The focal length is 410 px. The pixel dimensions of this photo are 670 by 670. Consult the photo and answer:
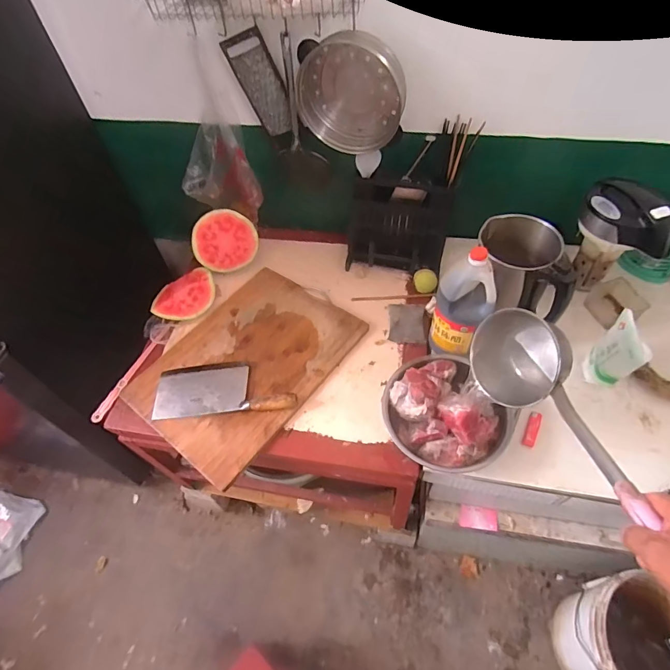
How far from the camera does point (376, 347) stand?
997mm

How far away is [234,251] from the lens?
3.768 feet

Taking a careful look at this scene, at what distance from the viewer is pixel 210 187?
1.135m

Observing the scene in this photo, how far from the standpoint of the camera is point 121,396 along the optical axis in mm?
990

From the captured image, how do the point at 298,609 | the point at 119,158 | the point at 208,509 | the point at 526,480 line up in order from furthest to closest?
the point at 208,509, the point at 298,609, the point at 119,158, the point at 526,480

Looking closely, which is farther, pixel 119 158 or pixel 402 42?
pixel 119 158

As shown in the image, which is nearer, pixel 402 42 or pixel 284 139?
pixel 402 42

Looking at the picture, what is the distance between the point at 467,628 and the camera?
1247 mm

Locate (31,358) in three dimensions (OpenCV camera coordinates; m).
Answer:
(-1.086, 0.083, 1.480)

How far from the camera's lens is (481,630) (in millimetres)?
1240

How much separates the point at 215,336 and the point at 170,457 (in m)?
0.408

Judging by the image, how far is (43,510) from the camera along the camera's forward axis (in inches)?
60.81

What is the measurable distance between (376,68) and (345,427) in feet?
2.452

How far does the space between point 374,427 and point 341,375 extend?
148mm

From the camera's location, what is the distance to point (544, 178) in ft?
3.416

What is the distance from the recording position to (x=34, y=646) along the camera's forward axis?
1.279 metres

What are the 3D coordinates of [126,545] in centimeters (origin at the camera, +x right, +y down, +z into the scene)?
(-73.6, 74.3, 145.5)

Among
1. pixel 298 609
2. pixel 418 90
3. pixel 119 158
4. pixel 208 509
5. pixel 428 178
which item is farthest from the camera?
pixel 208 509

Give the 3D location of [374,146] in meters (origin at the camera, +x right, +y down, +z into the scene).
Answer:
(0.090, -0.432, 0.949)

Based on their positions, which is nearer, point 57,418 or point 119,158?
point 119,158

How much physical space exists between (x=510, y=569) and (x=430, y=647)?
1.125 feet

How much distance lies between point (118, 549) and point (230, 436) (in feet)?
3.097

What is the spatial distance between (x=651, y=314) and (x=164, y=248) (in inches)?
56.82
